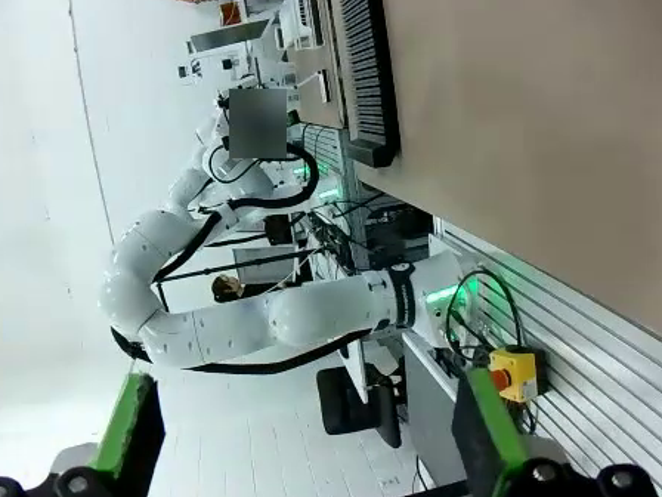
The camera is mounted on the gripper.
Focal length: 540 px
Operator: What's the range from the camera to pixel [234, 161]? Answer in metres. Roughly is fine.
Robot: ~1.10 m.
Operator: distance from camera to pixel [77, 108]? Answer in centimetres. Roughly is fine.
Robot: ~448 cm.
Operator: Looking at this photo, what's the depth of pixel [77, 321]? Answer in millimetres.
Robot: ~5131 mm.
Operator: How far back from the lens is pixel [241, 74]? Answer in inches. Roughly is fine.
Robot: ~169 in.
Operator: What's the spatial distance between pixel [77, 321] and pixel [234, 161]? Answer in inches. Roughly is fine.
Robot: ~190 in.
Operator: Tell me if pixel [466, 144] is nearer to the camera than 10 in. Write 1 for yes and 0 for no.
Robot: 0
